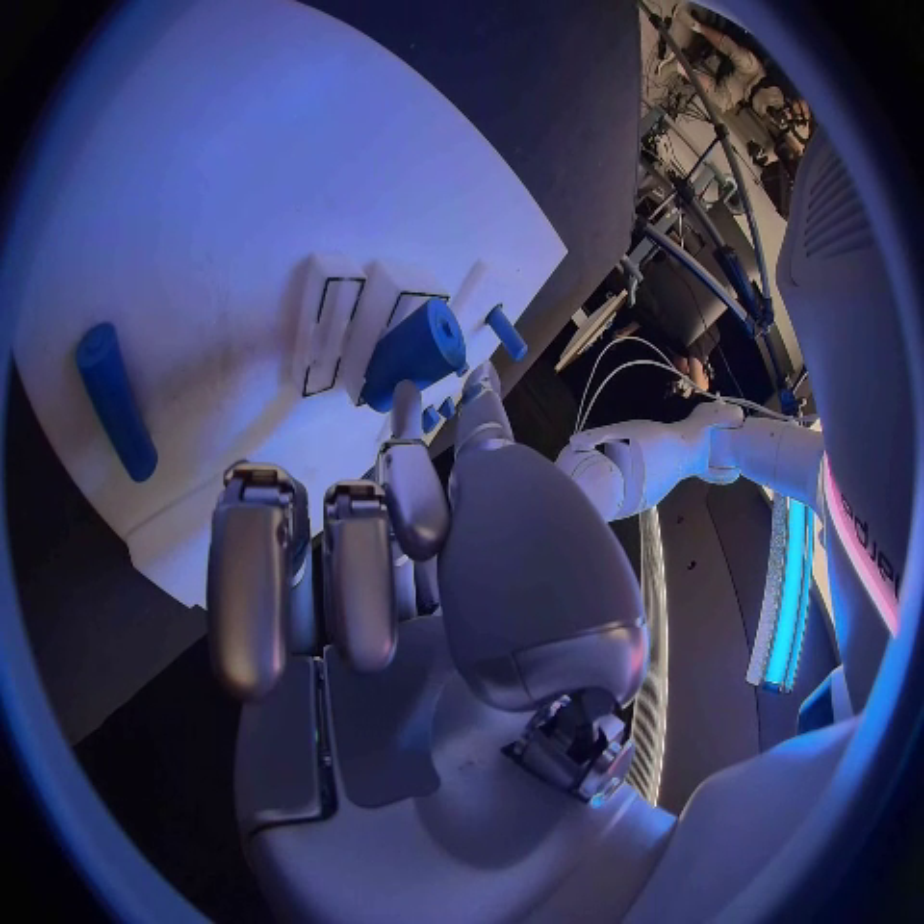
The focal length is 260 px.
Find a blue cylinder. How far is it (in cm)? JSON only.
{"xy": [428, 345], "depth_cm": 11.6}
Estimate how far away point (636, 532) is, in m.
2.340
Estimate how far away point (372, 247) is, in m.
0.095
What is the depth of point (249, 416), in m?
0.104
